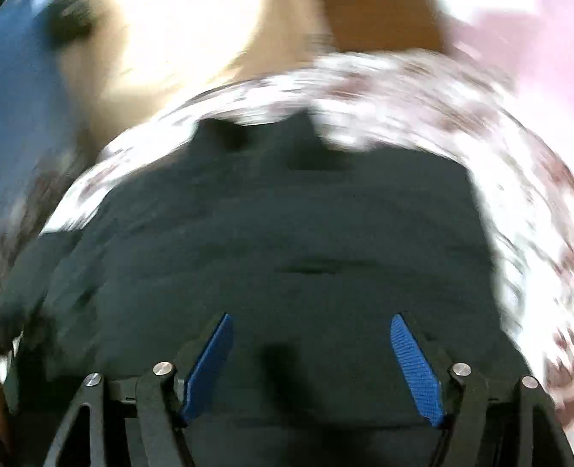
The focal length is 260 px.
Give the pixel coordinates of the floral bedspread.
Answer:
(564,279)

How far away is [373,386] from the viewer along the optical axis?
11.7 centimetres

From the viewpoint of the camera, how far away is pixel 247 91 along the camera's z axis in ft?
2.986

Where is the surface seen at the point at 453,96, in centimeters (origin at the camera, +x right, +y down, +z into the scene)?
(41.0, -35.6, 50.6)

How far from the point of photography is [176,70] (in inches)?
36.40

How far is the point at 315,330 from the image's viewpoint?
0.149m

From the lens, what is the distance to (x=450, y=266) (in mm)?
165

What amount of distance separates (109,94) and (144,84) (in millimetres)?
195

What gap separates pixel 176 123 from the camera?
0.666 meters

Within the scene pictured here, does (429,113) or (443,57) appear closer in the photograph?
(429,113)

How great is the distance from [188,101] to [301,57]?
0.694 m

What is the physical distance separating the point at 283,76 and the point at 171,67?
20.35 inches

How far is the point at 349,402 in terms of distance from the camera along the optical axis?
4.46 inches

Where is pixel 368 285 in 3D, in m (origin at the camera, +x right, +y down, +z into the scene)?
(0.053, 0.034, 0.166)

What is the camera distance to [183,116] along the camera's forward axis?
2.318 feet

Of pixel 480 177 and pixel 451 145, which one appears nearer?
pixel 480 177

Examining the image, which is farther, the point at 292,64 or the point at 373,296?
the point at 292,64

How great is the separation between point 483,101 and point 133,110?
1267 millimetres
